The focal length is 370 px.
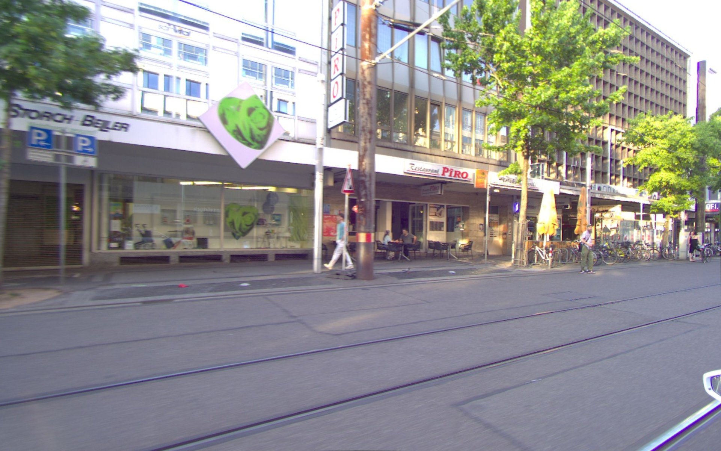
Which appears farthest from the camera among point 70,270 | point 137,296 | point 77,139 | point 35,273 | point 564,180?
point 564,180

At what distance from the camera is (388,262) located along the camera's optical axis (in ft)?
46.9

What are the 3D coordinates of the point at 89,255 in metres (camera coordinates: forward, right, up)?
(11.08, -8.20, -0.78)

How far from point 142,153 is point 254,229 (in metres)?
4.64

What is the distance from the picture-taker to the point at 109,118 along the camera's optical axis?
9.05m

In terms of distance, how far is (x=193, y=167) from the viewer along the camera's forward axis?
12622 millimetres

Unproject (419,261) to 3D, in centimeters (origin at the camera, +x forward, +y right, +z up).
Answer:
(1487, 225, -128)

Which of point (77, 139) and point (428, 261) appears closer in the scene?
point (77, 139)

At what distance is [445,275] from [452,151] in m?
9.08

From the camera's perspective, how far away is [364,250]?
1037cm

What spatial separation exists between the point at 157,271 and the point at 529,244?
1493 cm

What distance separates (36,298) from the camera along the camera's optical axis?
7.10m

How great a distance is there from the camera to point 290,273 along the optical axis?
35.5 ft

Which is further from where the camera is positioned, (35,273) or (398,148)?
(398,148)

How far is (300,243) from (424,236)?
598 cm

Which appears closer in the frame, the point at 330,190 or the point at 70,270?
the point at 70,270

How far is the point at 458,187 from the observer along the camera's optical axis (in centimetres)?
1821

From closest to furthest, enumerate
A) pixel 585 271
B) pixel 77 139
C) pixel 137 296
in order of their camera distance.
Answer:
pixel 137 296 < pixel 77 139 < pixel 585 271

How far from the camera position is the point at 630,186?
26069 millimetres

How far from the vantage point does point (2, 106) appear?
6944 mm

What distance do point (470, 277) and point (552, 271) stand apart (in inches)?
160

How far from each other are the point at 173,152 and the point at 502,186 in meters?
13.6

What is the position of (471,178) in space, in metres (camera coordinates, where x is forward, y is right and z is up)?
(15.69, 4.62, 2.04)
